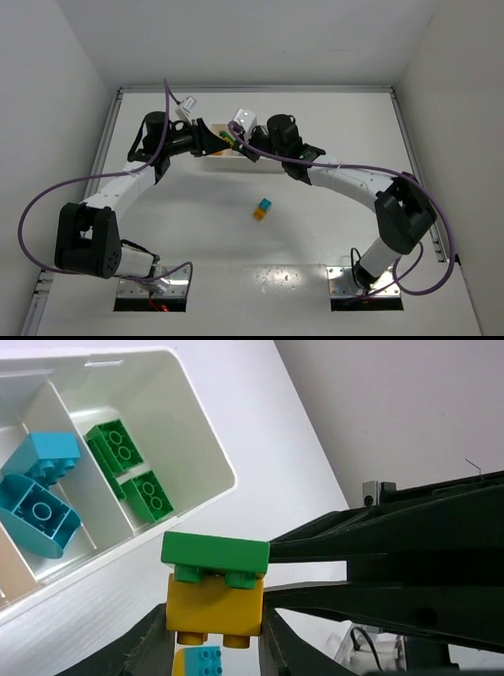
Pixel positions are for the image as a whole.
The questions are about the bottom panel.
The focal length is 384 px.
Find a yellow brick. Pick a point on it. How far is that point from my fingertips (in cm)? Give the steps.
Where the fingertips would meet: at (215, 614), depth ≈ 14.9 cm
Yellow brick: at (212, 608), depth ≈ 12.7 cm
Ahead = object depth − fingertip depth = 12.7 − 14.9 = -2.2 cm
Right of the fingertips ≈ 0.0 cm
Down from the fingertips ≈ -0.5 cm
Straight-line distance = √(ahead² + right² + down²) = √((-2.2)² + 0.0² + (-0.5)²) = 2.3 cm
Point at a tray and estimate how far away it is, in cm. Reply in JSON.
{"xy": [201, 440], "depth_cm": 36.9}
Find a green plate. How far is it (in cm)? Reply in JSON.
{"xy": [215, 554], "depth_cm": 11.6}
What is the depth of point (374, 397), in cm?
70.1
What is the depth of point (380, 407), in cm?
70.5
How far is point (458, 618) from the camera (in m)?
0.132
